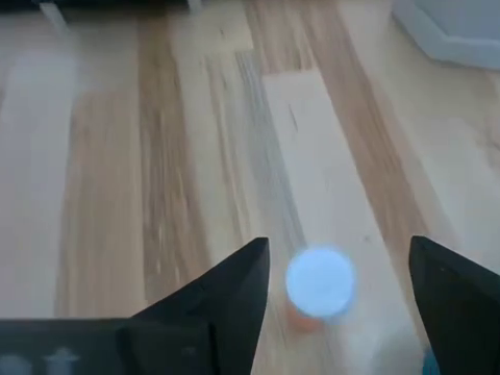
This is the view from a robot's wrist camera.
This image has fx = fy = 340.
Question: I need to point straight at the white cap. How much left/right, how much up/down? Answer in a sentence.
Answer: The end effector points straight at the white cap after shifting 0.002 m left and 0.013 m down.

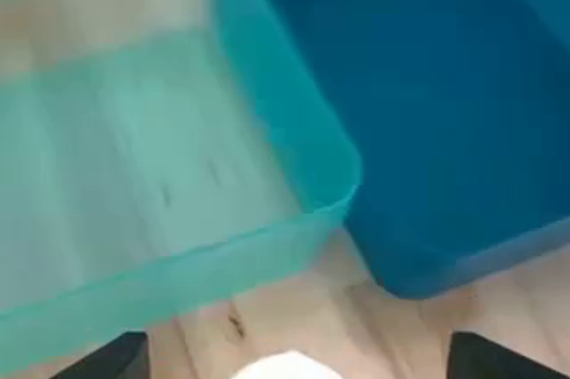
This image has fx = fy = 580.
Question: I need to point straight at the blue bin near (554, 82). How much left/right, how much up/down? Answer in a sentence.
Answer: The end effector points straight at the blue bin near (554, 82) after shifting 0.171 m right and 0.031 m up.

